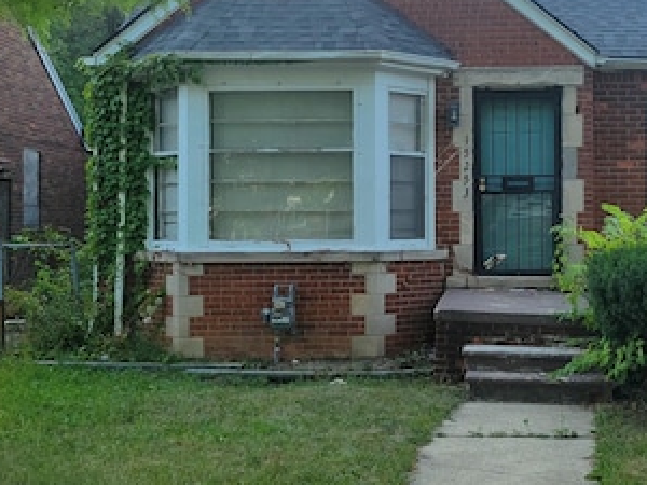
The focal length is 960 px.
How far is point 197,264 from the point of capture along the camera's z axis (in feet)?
32.6

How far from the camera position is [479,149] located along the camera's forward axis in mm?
10680

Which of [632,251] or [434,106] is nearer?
[632,251]

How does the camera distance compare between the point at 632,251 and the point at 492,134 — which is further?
the point at 492,134

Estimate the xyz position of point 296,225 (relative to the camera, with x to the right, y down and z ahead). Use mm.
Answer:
(-261, -182, 10020)

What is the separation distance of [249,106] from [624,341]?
4.69m

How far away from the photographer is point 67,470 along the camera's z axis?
5737 millimetres

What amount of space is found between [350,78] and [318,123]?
594mm

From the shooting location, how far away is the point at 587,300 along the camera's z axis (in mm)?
8433

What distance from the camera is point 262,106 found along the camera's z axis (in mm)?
10055

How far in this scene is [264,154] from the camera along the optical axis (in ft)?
33.1

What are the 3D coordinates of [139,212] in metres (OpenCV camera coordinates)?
(-1.90, -0.32, 10.40)

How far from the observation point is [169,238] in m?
10.4

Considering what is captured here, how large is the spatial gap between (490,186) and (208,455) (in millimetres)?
5674

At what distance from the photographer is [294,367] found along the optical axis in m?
9.45

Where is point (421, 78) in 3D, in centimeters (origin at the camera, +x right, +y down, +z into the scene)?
(106, -176, 1021)

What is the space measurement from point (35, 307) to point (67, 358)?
1008 millimetres

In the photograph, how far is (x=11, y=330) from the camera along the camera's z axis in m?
13.4

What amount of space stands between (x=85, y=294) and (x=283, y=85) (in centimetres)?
324

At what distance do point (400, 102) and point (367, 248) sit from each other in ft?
5.36

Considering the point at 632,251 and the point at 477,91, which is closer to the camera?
the point at 632,251
